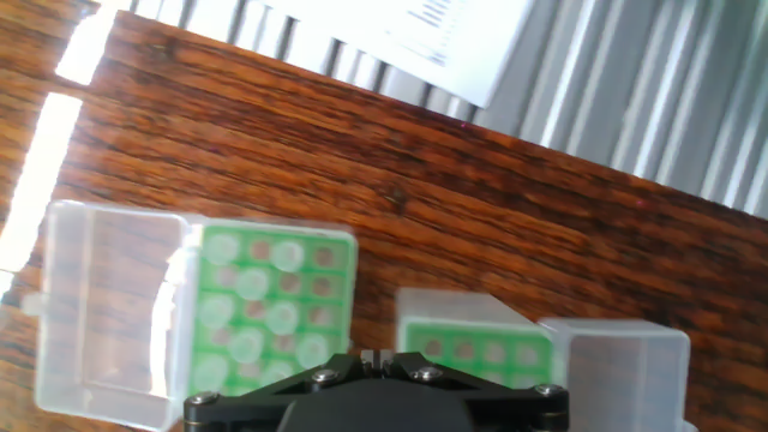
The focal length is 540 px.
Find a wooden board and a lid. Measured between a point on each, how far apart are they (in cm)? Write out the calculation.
Wooden board: at (220, 133), depth: about 43.9 cm
Lid: at (115, 304), depth: about 42.1 cm
Gap across the image: about 15.4 cm
Depth gap = 43.9 - 42.1 = 1.8 cm
Total distance = sqrt(gap across the image^2 + depth gap^2) = sqrt(15.4^2 + 1.8^2) = 15.5 cm
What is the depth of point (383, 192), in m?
0.44
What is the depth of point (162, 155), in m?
0.44
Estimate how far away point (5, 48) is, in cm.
43.8
